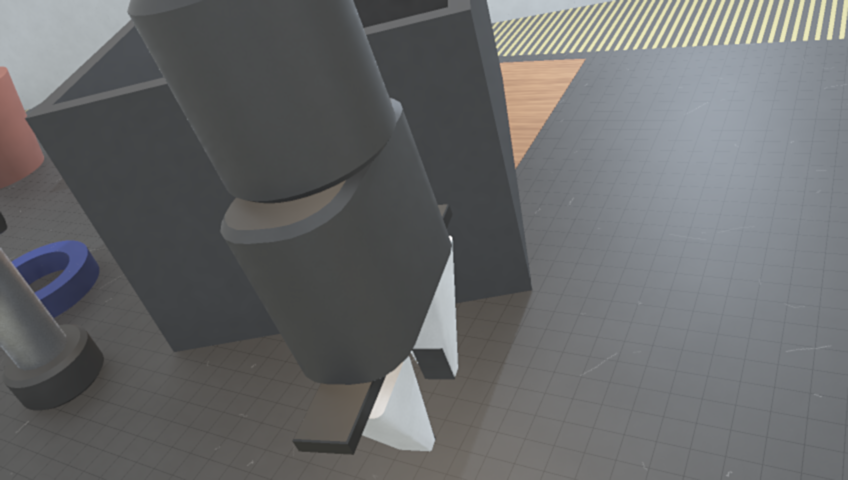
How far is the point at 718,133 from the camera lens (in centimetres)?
65.1

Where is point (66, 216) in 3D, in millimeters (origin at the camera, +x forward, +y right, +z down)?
(867, -433, -28)

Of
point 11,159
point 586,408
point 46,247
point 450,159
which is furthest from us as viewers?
point 11,159

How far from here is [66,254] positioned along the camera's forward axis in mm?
739

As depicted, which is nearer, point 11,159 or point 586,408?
point 586,408

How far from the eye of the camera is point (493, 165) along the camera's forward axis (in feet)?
1.576

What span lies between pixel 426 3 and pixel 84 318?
0.486m

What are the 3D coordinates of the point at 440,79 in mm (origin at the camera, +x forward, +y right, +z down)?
(446, 10, -100)

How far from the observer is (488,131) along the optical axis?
0.466 metres

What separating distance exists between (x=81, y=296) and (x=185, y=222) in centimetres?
25.8

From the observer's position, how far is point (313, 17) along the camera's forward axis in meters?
0.173

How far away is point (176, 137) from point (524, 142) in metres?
0.367

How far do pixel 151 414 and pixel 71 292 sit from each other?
21.9 cm

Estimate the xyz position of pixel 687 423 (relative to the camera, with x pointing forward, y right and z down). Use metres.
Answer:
(0.417, 0.153, 0.107)

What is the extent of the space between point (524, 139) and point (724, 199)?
22.2 cm

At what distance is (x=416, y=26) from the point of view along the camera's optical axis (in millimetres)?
426

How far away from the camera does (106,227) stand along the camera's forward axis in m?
0.521

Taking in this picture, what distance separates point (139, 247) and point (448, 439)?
269mm

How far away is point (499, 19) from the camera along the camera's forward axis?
3.175 m

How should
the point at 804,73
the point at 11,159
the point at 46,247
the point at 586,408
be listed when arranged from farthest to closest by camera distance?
the point at 11,159 > the point at 46,247 > the point at 804,73 > the point at 586,408

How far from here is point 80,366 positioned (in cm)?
57.5

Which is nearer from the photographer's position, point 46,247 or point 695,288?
point 695,288
